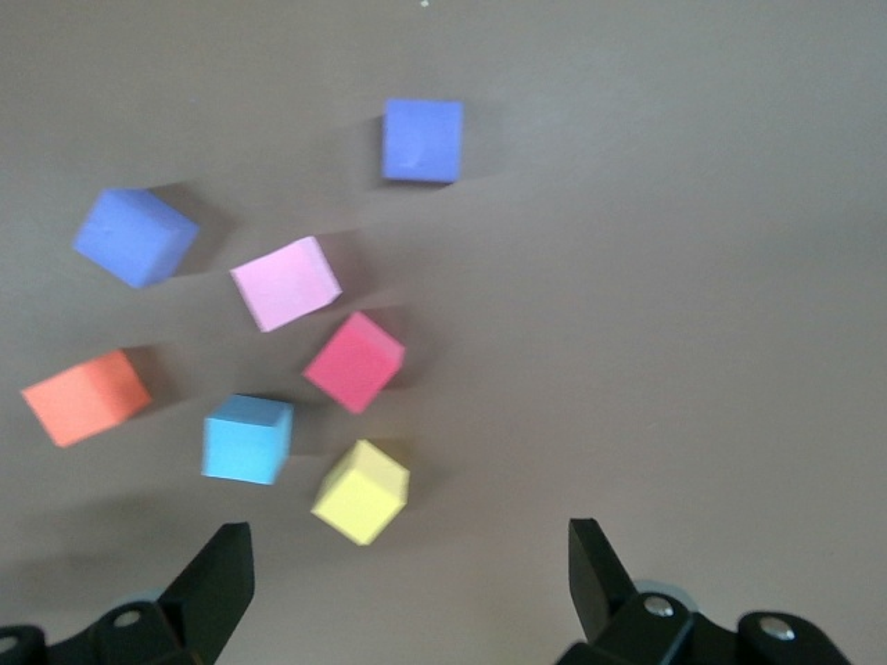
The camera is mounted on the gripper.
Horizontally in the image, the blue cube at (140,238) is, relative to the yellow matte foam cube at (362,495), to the left.
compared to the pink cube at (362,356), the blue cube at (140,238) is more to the left in this shot.
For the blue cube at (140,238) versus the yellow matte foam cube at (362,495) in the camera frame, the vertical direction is up.
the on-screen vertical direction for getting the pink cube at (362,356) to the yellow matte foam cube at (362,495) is down
